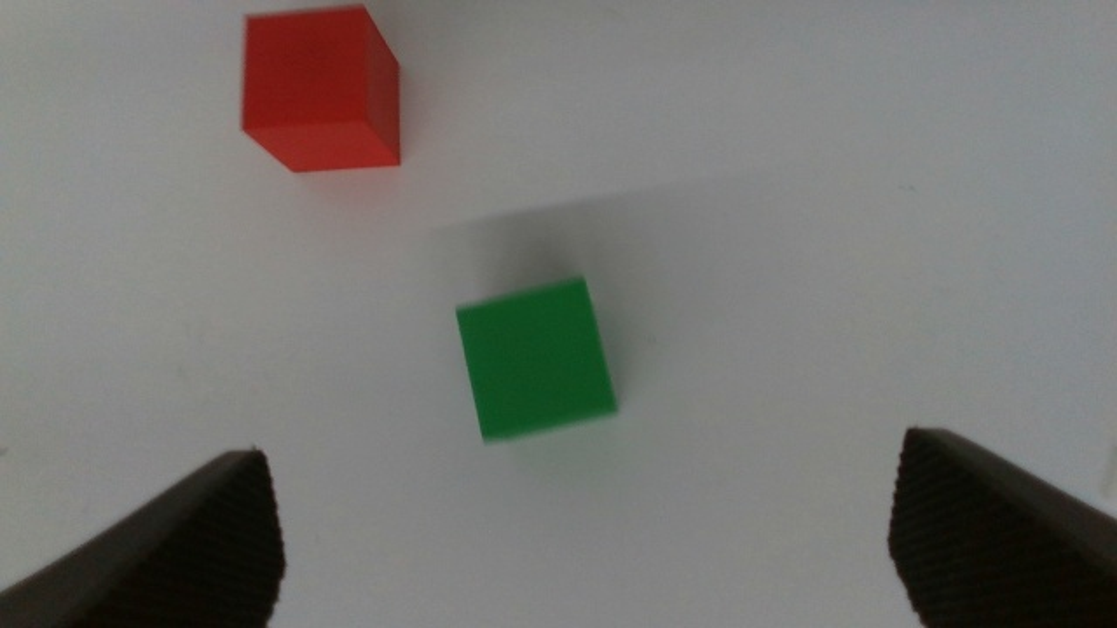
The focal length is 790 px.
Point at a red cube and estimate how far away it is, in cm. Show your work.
Location: (322, 88)
Edges: (243, 88), (398, 88)
Span in the image = 398 - 243 = 155 px
Physical span: about 6.5 cm
Depth = focal length * physical span / span in the image = 790 * 6.5 / 155 = 33.1 cm
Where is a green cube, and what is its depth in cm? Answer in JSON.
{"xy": [536, 356], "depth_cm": 27.9}
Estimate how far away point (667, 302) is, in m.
0.329
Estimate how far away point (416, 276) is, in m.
0.341
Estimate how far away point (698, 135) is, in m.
0.342
